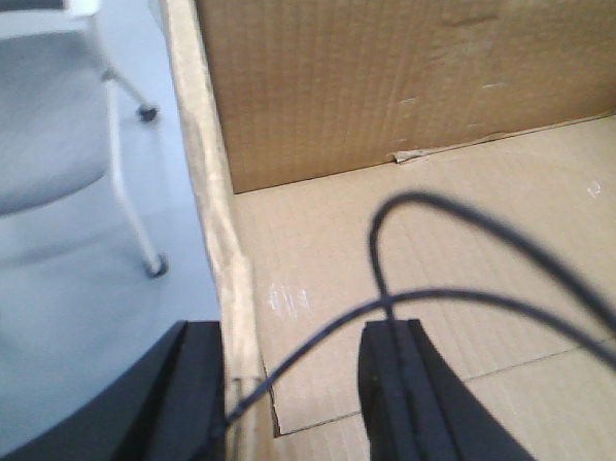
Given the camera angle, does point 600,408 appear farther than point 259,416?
Yes

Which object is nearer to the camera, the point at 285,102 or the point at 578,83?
the point at 285,102

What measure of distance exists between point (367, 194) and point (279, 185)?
0.203 feet

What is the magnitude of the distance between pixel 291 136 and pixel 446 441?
0.252m

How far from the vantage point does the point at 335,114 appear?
298mm

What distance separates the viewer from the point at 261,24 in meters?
0.244

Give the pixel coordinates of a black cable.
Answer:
(480,219)

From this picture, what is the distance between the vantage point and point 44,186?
2.790 feet

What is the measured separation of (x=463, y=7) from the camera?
27.0 cm

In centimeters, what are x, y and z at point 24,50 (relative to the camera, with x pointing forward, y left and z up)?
(94.7, 54.1, 34.3)

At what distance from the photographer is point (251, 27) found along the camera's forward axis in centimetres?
24.4

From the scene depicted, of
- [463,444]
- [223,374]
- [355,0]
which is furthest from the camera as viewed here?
[355,0]

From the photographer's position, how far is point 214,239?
5.01 inches

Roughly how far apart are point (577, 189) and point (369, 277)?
0.162 meters

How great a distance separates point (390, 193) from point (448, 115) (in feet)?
0.224

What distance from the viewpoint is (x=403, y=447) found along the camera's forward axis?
7.5 centimetres

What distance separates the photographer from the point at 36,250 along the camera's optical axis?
1.089m

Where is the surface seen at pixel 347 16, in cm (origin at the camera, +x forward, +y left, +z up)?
(25.3, -2.0, 10.8)
